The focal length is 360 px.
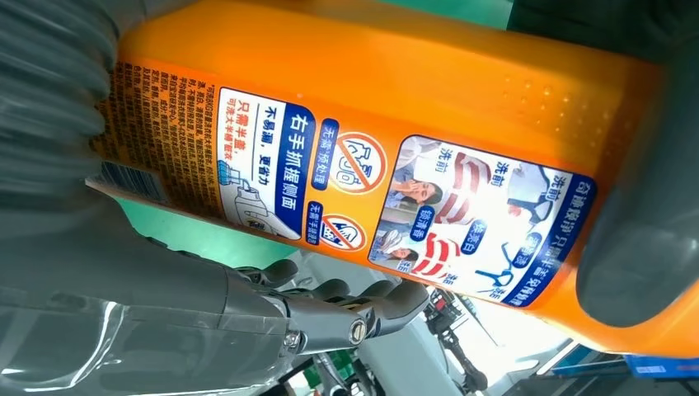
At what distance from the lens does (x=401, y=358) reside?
1.201 m

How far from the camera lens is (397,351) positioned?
1.210m

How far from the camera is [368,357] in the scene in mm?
1223

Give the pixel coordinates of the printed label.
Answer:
(371, 176)

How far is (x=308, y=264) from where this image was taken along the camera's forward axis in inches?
53.80

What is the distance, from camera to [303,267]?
4.606 ft
